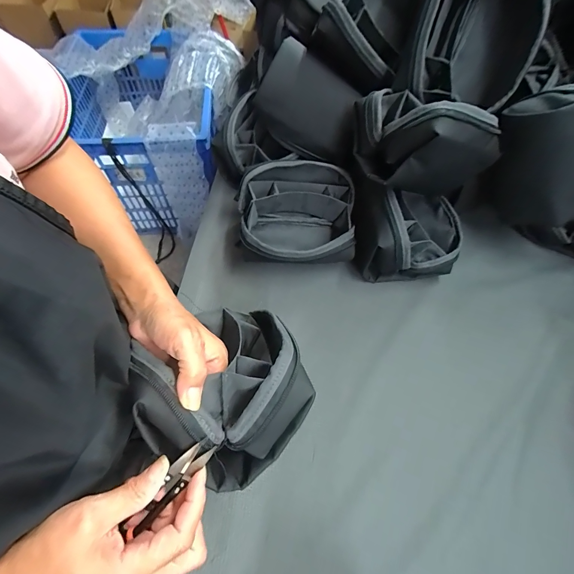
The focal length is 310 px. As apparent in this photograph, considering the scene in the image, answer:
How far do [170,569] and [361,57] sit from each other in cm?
59.2

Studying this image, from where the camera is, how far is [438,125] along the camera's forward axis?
0.327m

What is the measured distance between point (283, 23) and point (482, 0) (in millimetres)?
335

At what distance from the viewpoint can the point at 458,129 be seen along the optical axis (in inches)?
13.08

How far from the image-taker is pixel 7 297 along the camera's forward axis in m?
0.155

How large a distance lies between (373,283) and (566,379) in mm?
276

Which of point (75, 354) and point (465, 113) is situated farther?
point (465, 113)

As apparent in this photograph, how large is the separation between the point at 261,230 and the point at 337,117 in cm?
19.9

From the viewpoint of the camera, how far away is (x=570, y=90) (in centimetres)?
35.7

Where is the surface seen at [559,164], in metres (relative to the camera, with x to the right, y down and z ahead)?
(0.344, -0.155, 0.395)

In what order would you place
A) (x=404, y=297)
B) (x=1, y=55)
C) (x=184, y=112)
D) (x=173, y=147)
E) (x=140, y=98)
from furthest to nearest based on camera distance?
(x=140, y=98)
(x=184, y=112)
(x=173, y=147)
(x=404, y=297)
(x=1, y=55)

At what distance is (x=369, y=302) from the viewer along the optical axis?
46.1cm

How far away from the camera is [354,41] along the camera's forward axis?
17.01 inches

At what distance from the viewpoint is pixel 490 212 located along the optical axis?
49.5 centimetres

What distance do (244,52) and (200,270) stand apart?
1915mm

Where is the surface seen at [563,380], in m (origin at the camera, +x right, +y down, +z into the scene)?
(0.366, 0.123, 0.414)

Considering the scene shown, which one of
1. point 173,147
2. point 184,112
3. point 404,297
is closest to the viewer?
point 404,297

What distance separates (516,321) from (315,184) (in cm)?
36.2

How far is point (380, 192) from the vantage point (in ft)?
1.424

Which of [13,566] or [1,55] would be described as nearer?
[13,566]

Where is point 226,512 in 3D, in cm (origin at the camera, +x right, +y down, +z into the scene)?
(-6.4, 23.8, 33.0)

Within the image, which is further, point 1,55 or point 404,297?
point 404,297

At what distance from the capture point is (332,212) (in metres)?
0.478
